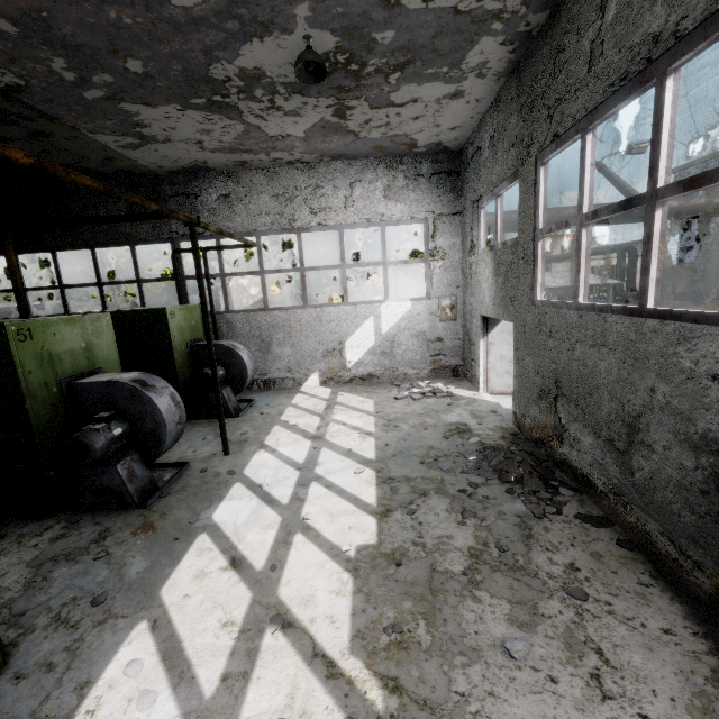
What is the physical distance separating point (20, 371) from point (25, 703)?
4.00 m

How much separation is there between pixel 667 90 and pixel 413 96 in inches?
205

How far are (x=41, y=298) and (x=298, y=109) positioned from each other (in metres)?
24.2

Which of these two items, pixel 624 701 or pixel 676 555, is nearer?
pixel 624 701

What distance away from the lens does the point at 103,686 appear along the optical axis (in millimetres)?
3016

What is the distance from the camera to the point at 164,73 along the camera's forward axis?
6.09 metres

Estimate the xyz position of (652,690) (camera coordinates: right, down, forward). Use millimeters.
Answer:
(2210, 2499, 2715)

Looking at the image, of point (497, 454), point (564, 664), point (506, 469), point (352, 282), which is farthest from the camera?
point (352, 282)

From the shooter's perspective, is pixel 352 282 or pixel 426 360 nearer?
pixel 426 360

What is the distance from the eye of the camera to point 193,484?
621cm

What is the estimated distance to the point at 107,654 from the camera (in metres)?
3.29

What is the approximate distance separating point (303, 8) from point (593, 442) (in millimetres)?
7092

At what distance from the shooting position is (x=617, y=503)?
175 inches

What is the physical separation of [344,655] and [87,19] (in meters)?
8.15

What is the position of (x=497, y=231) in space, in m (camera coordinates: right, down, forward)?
(3.11, -2.88, 8.13)

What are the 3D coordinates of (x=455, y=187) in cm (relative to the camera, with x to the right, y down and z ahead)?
(288, -518, 1080)

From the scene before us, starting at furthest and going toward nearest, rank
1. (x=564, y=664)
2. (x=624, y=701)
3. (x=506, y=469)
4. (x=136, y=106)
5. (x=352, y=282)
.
(x=352, y=282)
(x=136, y=106)
(x=506, y=469)
(x=564, y=664)
(x=624, y=701)

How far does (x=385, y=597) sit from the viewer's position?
12.1ft

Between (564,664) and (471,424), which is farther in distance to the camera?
(471,424)

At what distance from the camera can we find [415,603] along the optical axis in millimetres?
3594

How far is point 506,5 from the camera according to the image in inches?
201

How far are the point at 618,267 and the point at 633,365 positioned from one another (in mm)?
35318

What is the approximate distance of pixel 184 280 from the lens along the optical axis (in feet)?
38.2
